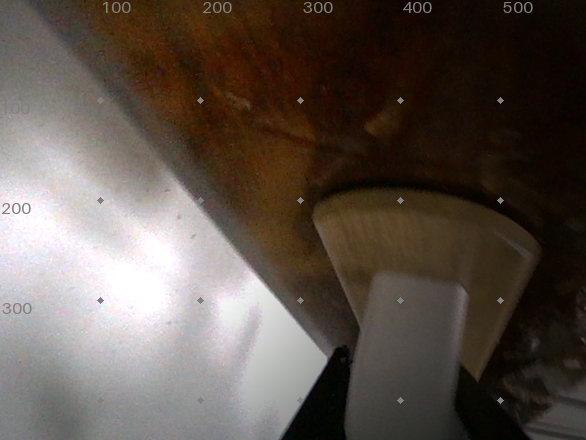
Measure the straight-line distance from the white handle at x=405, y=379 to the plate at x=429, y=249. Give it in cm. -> Around 1.9 centimetres, point to point.
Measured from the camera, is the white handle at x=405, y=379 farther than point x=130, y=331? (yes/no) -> No.
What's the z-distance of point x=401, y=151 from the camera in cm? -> 6.1 centimetres from the camera.
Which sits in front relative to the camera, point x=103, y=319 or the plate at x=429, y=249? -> The plate at x=429, y=249 is in front.
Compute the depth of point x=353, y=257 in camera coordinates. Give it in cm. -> 7.4 centimetres, roughly.
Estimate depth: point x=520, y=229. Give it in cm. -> Maybe 6.5 centimetres.
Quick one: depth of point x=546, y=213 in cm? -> Roughly 6.2 centimetres from the viewpoint.
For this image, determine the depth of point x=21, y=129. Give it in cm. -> About 19.9 centimetres from the camera.
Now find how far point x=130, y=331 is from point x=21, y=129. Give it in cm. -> Around 11.0 centimetres.
